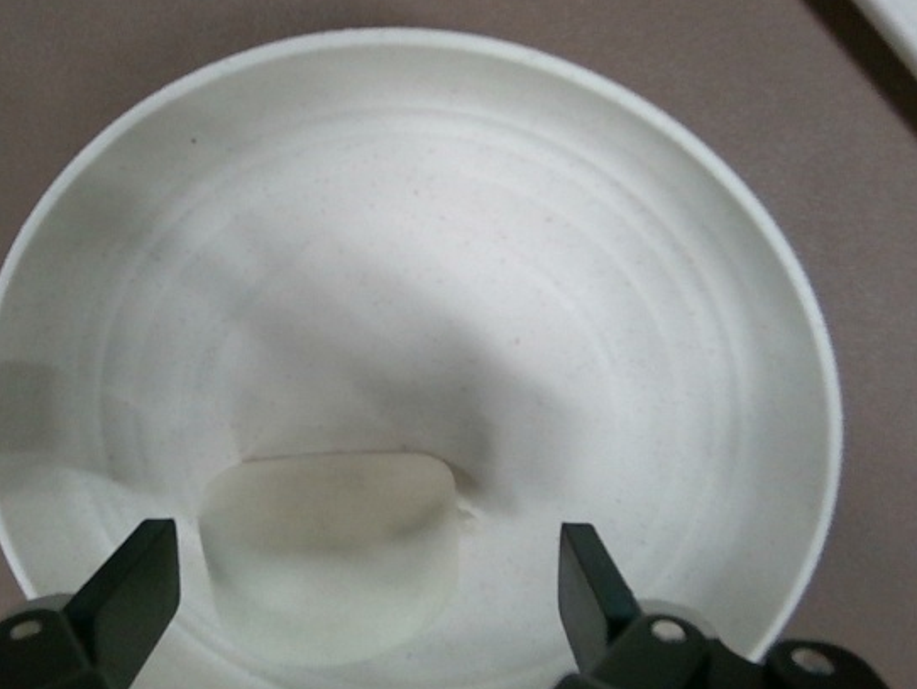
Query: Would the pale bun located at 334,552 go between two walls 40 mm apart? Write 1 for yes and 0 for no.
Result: 0
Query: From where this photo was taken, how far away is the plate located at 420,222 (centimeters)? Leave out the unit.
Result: 15.7
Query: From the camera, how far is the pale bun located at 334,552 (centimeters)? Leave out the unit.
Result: 15.7
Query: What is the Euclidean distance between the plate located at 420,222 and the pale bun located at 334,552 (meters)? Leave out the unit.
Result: 0.082
